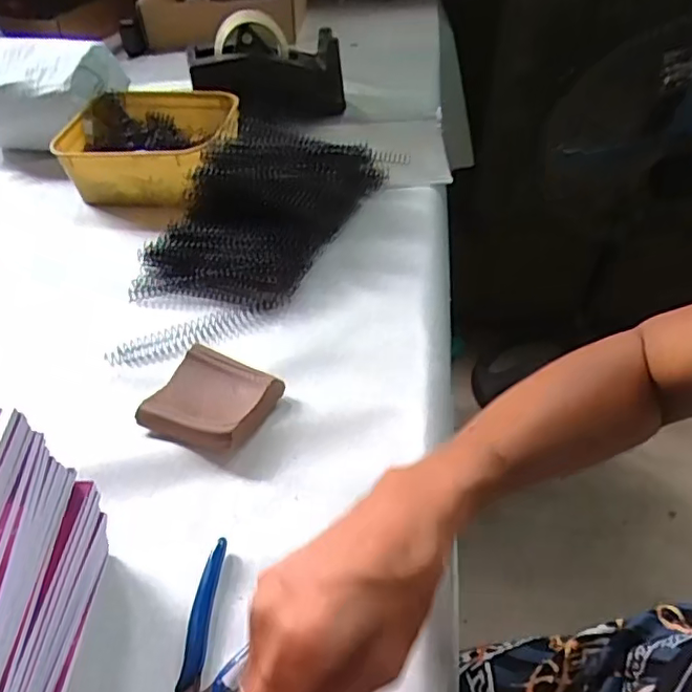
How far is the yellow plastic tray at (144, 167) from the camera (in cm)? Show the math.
Edge pixels: (56, 136), (234, 136)
True span ≈ 21.7 cm
Span in the image = 234 - 56 = 178 px
Focal length ≈ 580 px
Distance from the camera = focal length * true span / span in the image = 580 * 21.7 / 178 = 70.7 cm
